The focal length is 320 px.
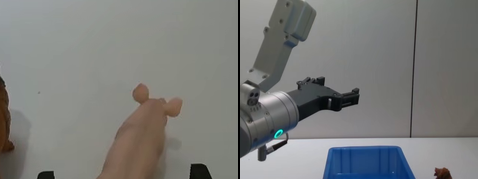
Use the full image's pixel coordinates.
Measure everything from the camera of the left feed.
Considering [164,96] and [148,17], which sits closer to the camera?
[164,96]

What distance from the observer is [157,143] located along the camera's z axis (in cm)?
18.3

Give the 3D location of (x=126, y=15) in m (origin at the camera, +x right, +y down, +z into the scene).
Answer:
(0.007, -0.071, 0.311)

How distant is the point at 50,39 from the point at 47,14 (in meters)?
0.035

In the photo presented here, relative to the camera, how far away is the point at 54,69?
0.258 m

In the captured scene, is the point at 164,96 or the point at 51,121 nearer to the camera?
the point at 51,121

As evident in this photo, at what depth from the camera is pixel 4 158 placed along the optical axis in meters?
0.205

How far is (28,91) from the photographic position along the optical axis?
24.1cm

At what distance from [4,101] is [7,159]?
4.7 cm

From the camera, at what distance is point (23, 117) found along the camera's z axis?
0.741 ft

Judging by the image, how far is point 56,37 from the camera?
11.14 inches

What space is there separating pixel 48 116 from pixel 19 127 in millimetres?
22

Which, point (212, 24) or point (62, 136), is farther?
point (212, 24)

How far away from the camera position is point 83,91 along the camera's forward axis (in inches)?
9.68

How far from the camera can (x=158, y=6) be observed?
1.065 ft

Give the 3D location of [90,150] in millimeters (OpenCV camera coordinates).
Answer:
(-19, 40, 214)

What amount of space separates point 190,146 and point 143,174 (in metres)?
0.066
